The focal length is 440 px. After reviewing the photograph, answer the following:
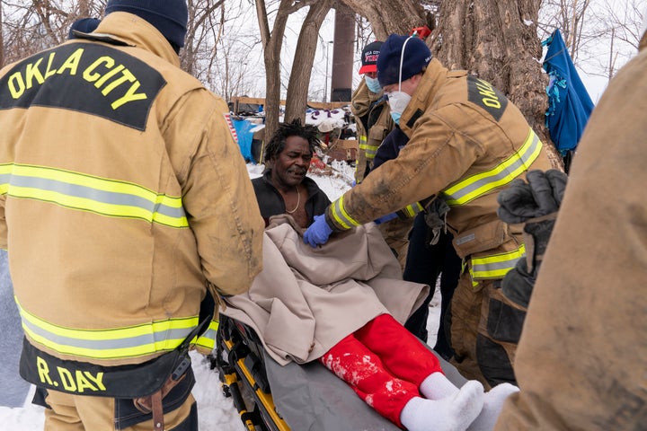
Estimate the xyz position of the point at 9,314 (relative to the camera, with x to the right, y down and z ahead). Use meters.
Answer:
(-2.17, 0.69, 3.05)

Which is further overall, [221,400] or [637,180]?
[221,400]

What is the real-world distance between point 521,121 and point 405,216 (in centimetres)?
99

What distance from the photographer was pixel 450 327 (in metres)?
2.41

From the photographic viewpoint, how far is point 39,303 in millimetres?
1269

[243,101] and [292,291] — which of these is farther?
[243,101]

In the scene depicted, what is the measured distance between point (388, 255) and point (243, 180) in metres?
1.44

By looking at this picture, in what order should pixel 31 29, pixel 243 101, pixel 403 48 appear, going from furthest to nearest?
pixel 243 101 → pixel 31 29 → pixel 403 48

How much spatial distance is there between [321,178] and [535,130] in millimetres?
5572

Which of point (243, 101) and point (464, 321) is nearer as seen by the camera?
point (464, 321)

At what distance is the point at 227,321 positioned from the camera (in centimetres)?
247

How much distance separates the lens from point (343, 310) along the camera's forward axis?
85.0 inches

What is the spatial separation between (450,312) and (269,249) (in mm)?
1041

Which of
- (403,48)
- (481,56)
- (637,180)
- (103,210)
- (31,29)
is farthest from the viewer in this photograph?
(31,29)

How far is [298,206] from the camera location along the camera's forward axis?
302 cm

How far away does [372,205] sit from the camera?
204 centimetres

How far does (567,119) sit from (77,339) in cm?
316

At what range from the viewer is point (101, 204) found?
119 centimetres

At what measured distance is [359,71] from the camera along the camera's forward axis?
3332 millimetres

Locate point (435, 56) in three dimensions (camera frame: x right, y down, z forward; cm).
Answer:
(90, -129, 357)

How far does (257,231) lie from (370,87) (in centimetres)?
218

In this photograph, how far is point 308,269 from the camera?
239cm

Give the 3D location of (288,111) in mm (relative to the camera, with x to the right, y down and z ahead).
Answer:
(-555, -1665, 7086)
